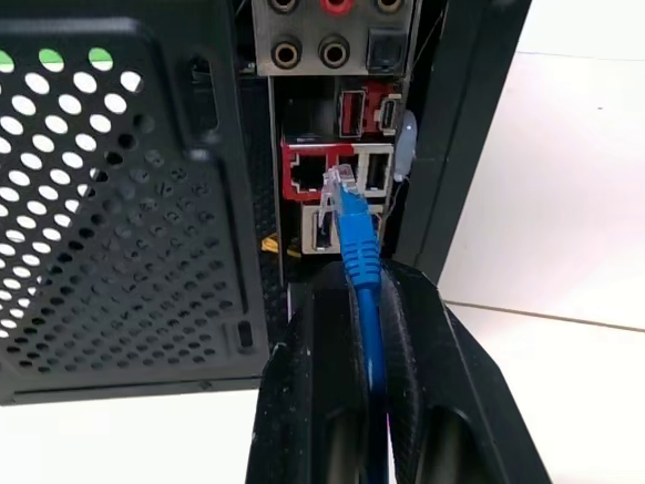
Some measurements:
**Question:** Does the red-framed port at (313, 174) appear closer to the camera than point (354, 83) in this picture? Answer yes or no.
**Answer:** No

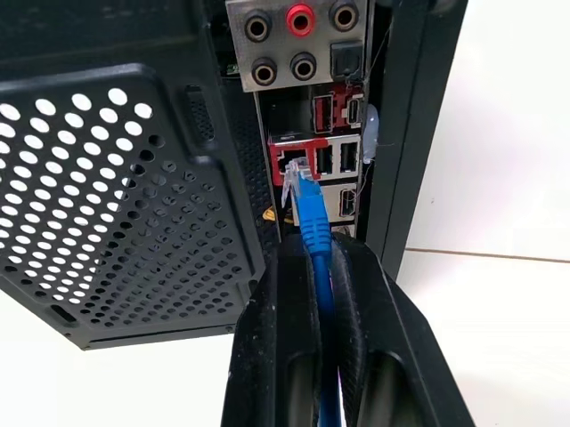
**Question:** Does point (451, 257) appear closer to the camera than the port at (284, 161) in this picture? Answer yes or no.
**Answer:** No

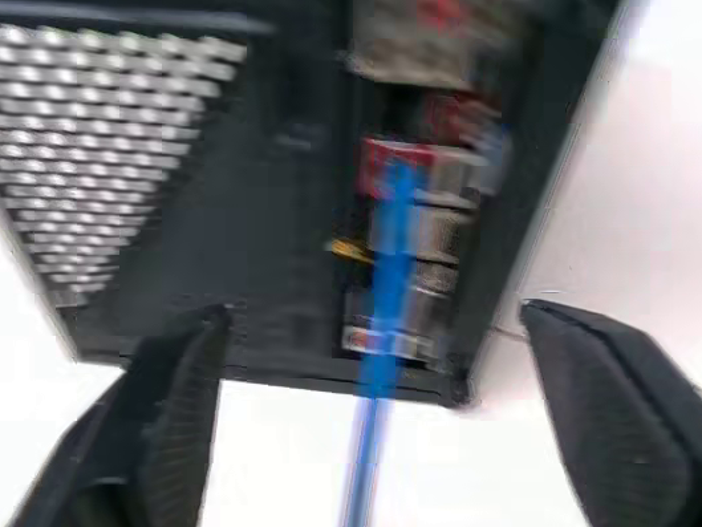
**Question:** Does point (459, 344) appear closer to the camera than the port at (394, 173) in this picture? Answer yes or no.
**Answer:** No

